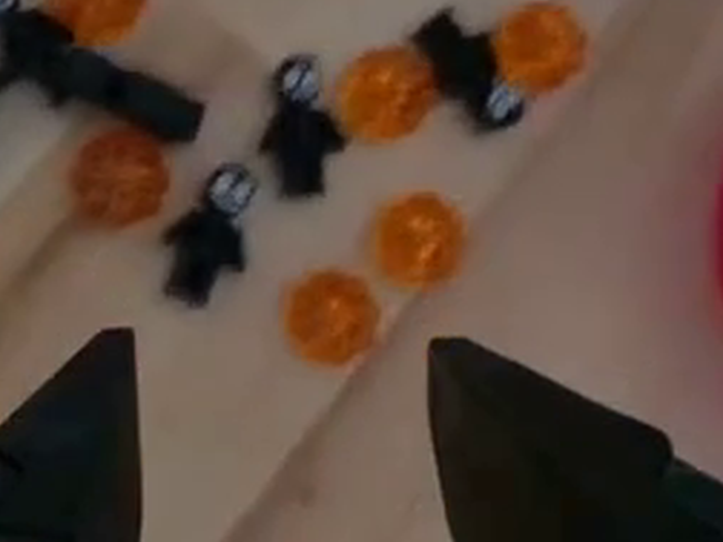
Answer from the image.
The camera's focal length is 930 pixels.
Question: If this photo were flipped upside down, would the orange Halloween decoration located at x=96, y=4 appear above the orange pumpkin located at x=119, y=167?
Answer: no

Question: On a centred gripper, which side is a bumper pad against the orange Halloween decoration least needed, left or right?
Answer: right

